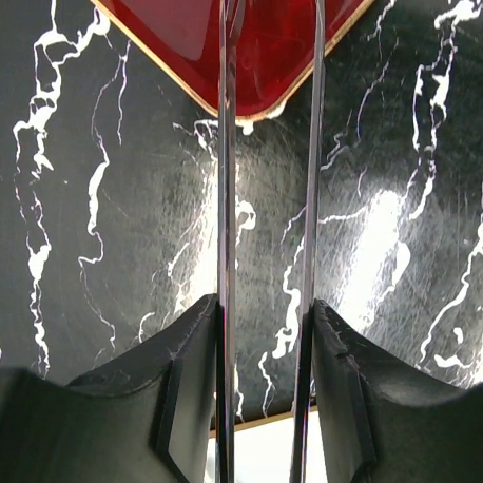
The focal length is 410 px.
left/right shift for the shallow red plastic tray seen at (175, 31) (centimeters; positive means right)	-5
the shallow red plastic tray seen at (175, 31) distance along gripper axis (centimeters)	16
